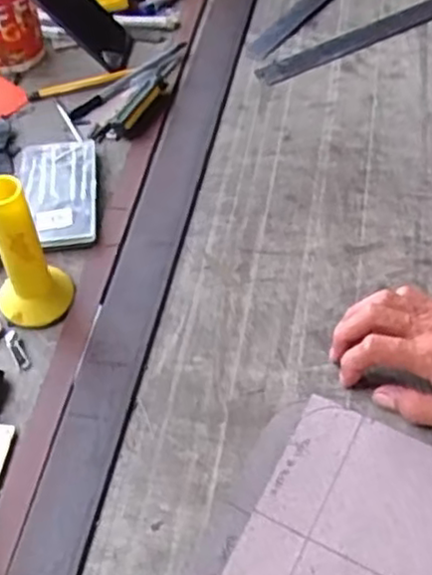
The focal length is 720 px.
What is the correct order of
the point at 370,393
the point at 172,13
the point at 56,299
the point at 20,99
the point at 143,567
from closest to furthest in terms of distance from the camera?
1. the point at 143,567
2. the point at 370,393
3. the point at 56,299
4. the point at 20,99
5. the point at 172,13

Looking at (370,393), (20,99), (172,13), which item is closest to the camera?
(370,393)

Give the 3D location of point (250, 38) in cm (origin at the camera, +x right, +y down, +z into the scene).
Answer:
(3.8, -28.1, 81.7)

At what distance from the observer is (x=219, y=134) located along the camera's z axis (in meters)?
0.712

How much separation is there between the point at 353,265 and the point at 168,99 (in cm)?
27.6

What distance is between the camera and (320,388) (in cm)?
53.3

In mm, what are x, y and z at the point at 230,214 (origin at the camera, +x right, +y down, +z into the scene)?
(12, -65, 646)

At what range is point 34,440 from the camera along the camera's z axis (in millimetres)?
515

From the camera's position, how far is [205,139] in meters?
0.708

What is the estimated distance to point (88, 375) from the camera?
0.541m

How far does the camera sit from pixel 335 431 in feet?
1.660

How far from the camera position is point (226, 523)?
47.2 centimetres

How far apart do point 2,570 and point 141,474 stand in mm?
108

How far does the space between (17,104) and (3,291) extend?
0.254m

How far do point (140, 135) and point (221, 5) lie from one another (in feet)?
0.780

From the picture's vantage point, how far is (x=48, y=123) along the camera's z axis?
2.408ft

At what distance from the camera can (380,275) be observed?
1.963 ft

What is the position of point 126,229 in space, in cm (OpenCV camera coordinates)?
(-7.9, -5.1, 63.1)

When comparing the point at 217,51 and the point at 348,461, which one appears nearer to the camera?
the point at 348,461

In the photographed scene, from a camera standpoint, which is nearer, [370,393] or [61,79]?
[370,393]

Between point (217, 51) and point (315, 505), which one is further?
point (217, 51)

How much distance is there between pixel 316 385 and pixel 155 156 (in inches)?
11.14

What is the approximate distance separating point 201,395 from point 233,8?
0.510m
